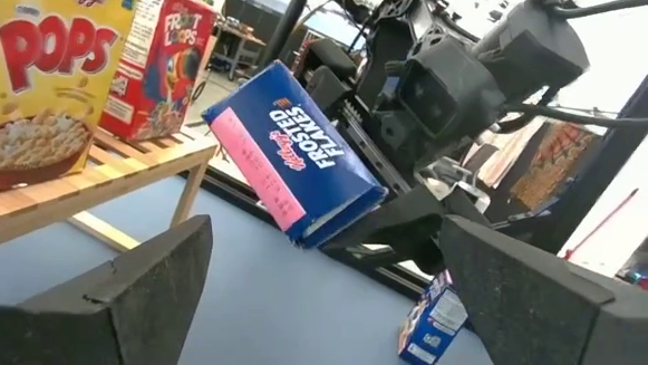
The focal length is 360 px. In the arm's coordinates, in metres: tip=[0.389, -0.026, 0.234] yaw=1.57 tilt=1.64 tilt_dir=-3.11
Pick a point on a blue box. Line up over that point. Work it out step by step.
Blue box: pixel (318, 190)
Spot straight below the gripper: below the picture
Offset right in the picture ≈ -0.003 m
Offset up in the picture ≈ 0.027 m
Picture right, in the arm's axes = (cos(yaw), sin(yaw)) = (cos(1.57), sin(1.57)) = (0.001, 1.000)
Picture up, in the arm's axes = (-sin(yaw), cos(yaw)) = (-1.000, 0.001)
Move = offset right * picture right + offset up * picture up = -0.003 * (0.001, 1.000) + 0.027 * (-1.000, 0.001) = (-0.027, -0.003) m
Goal = tip + move = (0.389, -0.026) + (-0.027, -0.003) = (0.362, -0.029) m
Distance to move = sqrt((-0.027)^2 + (-0.003)^2) = 0.027 m
Lined up already (within 0.02 m)? 0.027 >= 0.02, so no
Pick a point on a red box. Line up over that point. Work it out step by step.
Red box: pixel (172, 29)
Spot straight below the gripper: below the picture
Offset right in the picture ≈ -0.128 m
Offset up in the picture ≈ 0.192 m
Picture right, in the arm's axes = (cos(yaw), sin(yaw)) = (cos(1.57), sin(1.57)) = (0.001, 1.000)
Picture up, in the arm's axes = (-sin(yaw), cos(yaw)) = (-1.000, 0.001)
Move = offset right * picture right + offset up * picture up = -0.128 * (0.001, 1.000) + 0.192 * (-1.000, 0.001) = (-0.192, -0.128) m
Goal = tip + move = (0.389, -0.026) + (-0.192, -0.128) = (0.197, -0.154) m
Distance to move = sqrt((-0.192)^2 + (-0.128)^2) = 0.231 m
Lined up already (within 0.02 m)? 0.231 >= 0.02, so no
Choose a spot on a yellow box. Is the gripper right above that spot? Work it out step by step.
Yellow box: pixel (30, 73)
Spot straight below the gripper: below the picture
Offset right in the picture ≈ -0.135 m
Offset up in the picture ≈ 0.064 m
Picture right, in the arm's axes = (cos(yaw), sin(yaw)) = (cos(1.57), sin(1.57)) = (0.001, 1.000)
Picture up, in the arm's axes = (-sin(yaw), cos(yaw)) = (-1.000, 0.001)
Move = offset right * picture right + offset up * picture up = -0.135 * (0.001, 1.000) + 0.064 * (-1.000, 0.001) = (-0.064, -0.135) m
Goal = tip + move = (0.389, -0.026) + (-0.064, -0.135) = (0.325, -0.161) m
Distance to move = sqrt((-0.064)^2 + (-0.135)^2) = 0.149 m
Lined up (within 0.02 m)? 0.149 >= 0.02, so no
